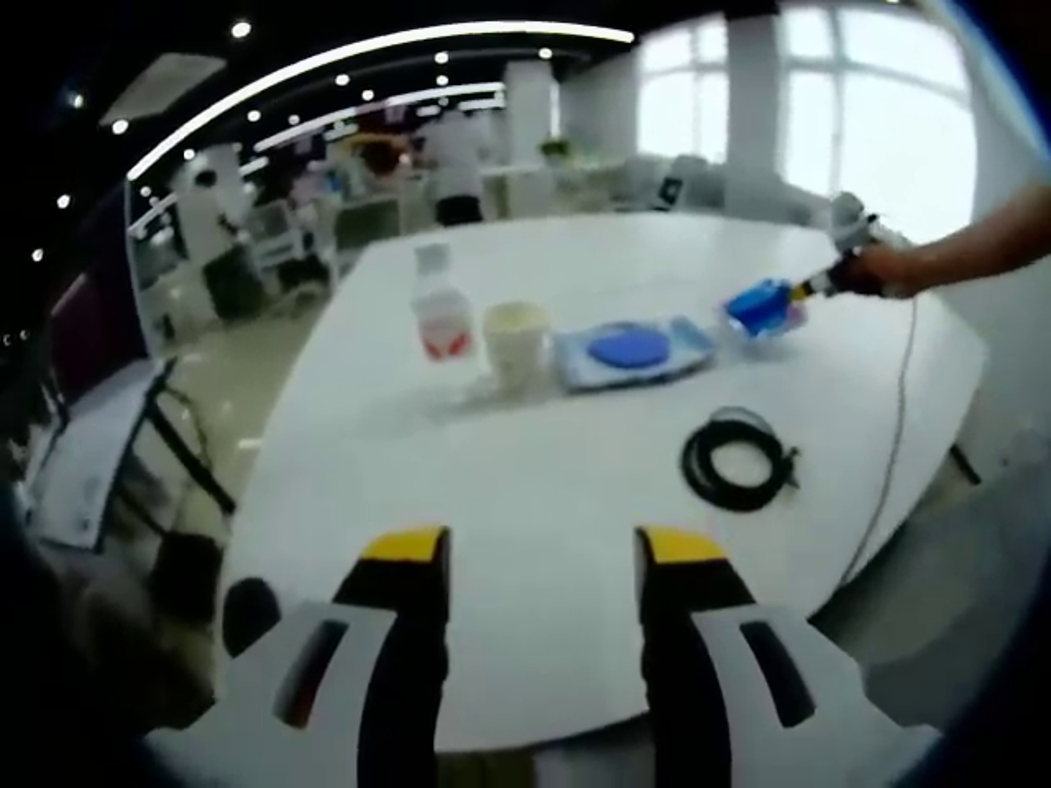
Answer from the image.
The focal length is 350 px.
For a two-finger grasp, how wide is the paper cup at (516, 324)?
5.8 cm

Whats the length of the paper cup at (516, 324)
9.7 cm

